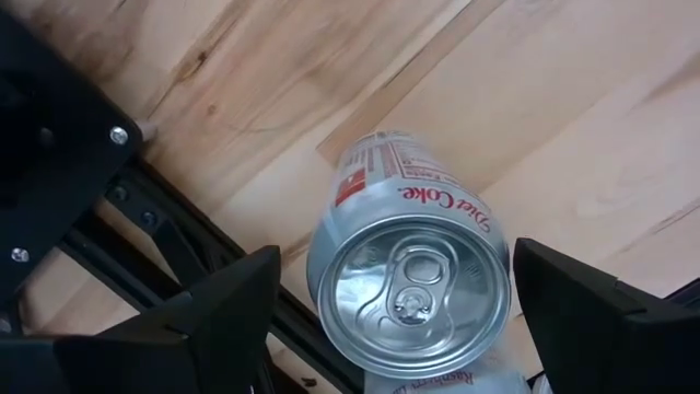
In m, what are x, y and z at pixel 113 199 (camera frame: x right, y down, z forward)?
(-0.133, 0.000, 0.195)

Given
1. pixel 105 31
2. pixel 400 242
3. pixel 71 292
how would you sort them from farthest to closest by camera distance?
pixel 71 292
pixel 105 31
pixel 400 242

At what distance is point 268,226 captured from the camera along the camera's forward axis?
0.223 meters

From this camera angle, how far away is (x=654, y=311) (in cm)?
6.4

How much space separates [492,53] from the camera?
0.190m

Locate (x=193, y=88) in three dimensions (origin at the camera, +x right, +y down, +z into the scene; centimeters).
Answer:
(-8.9, -6.3, 19.7)

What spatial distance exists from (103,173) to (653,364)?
0.232 m

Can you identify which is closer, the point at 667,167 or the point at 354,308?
the point at 354,308

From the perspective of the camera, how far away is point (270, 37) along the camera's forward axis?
18.9 cm

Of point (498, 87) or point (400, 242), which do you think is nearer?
point (400, 242)

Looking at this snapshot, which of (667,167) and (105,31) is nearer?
(105,31)

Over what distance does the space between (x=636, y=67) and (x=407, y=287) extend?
192 millimetres

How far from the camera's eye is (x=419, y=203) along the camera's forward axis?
0.322ft

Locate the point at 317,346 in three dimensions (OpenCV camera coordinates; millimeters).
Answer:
(-22, 95, 230)

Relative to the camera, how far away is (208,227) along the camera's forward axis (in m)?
0.215

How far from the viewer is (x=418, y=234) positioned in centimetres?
9.8

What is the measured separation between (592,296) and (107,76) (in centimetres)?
24.0

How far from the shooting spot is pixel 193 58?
0.193 metres

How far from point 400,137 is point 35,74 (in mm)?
188

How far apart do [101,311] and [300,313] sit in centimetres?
13.6

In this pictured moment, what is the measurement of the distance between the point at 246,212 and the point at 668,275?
27.8 cm

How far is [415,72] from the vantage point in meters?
0.194

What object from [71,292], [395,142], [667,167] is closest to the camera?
[395,142]
